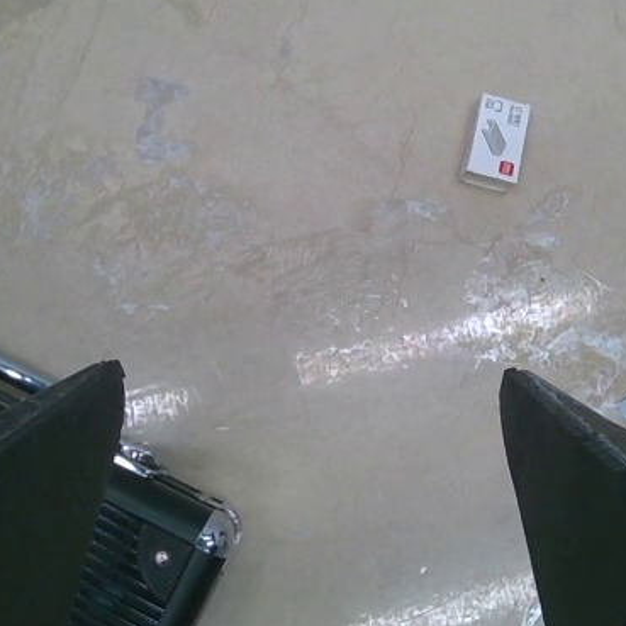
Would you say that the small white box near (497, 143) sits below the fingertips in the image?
no
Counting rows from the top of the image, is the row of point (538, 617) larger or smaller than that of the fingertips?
larger
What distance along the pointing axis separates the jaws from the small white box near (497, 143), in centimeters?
23.2
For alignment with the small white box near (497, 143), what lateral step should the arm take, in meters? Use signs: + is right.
0.097
